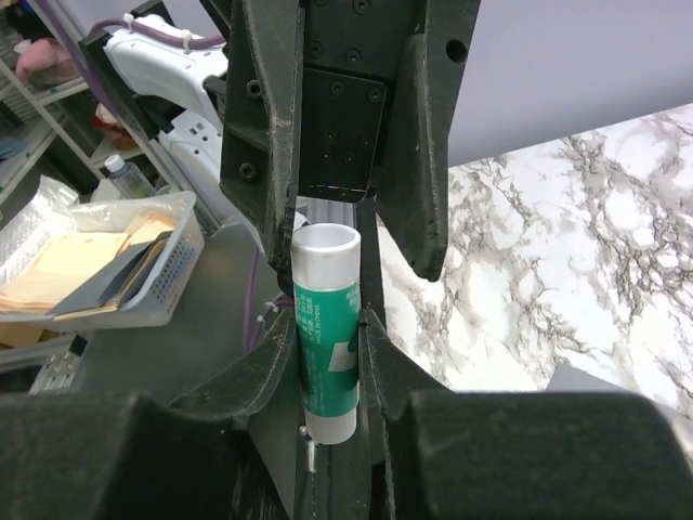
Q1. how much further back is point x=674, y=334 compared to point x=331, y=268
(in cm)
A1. 34.9

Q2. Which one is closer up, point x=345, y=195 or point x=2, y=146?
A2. point x=345, y=195

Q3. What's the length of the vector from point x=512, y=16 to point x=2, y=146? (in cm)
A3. 271.3

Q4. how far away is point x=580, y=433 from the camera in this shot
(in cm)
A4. 3.2

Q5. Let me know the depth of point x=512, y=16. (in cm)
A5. 61.6

